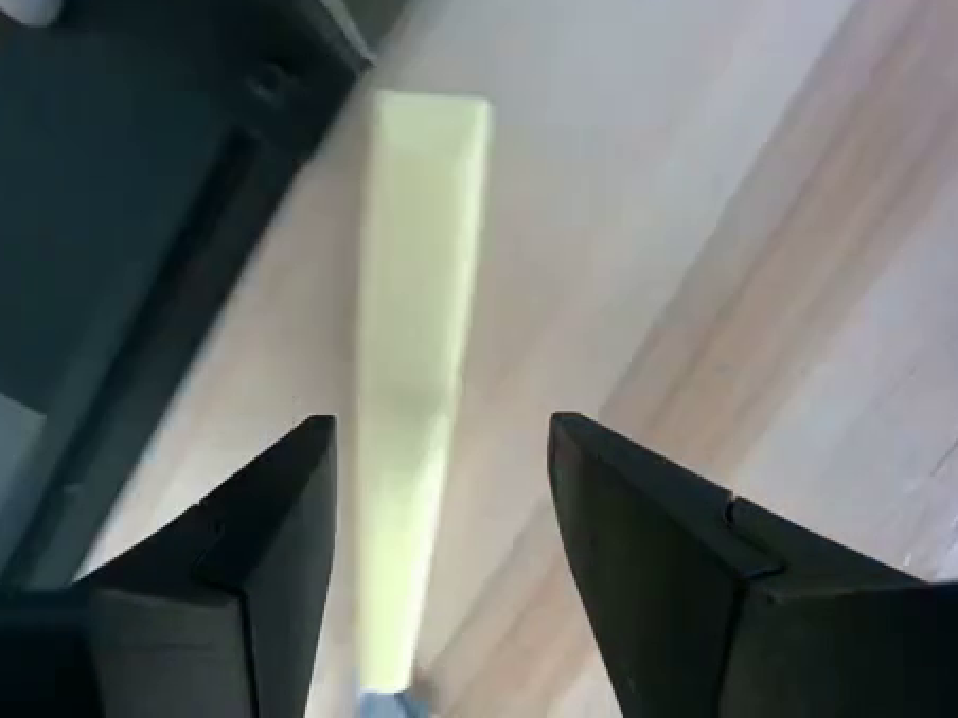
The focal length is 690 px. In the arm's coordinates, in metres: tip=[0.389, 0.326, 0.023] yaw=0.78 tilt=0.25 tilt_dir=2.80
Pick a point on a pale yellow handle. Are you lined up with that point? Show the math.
Pale yellow handle: at (412, 359)
Spot straight below the gripper: (459, 420)
Gap right in the image: about -0.009 m
Gap up in the image: about 0.011 m
Image right, in the arm's axes = (cos(yaw), sin(yaw)) = (cos(0.78), sin(0.78)) = (0.711, 0.703)
Image up, in the arm's axes = (-sin(yaw), cos(yaw)) = (-0.703, 0.711)
Move = gap right * image right + gap up * image up = -0.009 * (0.711, 0.703) + 0.011 * (-0.703, 0.711) = (-0.014, 0.001) m
Target = tip + move = (0.389, 0.326) + (-0.014, 0.001) = (0.375, 0.327) m
Length of the move = sqrt((-0.014)^2 + 0.001^2) = 0.014 m
Lined up (within 0.02 m)? 0.014 < 0.02, so yes
